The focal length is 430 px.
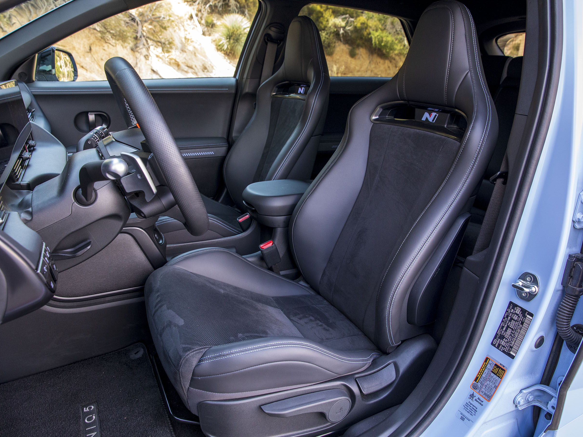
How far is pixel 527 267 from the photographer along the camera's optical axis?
0.86 metres

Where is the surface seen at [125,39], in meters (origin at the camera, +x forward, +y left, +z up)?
(3.89, 1.50, 1.62)

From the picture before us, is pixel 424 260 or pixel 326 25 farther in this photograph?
pixel 326 25

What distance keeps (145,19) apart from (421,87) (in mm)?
3894

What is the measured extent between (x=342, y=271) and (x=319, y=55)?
3.40ft

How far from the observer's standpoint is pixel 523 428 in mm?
968

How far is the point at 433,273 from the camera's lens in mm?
1097

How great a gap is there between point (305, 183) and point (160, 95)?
1125 mm

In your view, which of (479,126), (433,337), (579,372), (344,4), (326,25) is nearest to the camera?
(579,372)

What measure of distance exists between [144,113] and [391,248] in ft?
2.44

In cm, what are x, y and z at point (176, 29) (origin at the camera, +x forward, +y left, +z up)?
(517, 139, 228)

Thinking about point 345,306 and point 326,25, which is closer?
point 345,306

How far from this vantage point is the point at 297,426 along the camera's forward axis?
108cm

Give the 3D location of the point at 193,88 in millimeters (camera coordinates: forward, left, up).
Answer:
(2509, 572, 760)

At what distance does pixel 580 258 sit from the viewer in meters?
0.81

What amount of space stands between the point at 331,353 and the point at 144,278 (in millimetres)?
738

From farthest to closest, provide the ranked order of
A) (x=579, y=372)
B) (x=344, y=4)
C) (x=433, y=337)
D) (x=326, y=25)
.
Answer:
(x=326, y=25) → (x=344, y=4) → (x=433, y=337) → (x=579, y=372)

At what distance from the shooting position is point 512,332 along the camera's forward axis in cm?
88

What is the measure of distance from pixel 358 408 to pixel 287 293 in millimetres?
453

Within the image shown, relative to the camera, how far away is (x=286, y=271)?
5.60 ft

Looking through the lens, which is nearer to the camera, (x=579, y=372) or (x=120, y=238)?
(x=579, y=372)

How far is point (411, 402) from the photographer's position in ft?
3.55

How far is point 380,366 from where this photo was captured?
1.16 meters
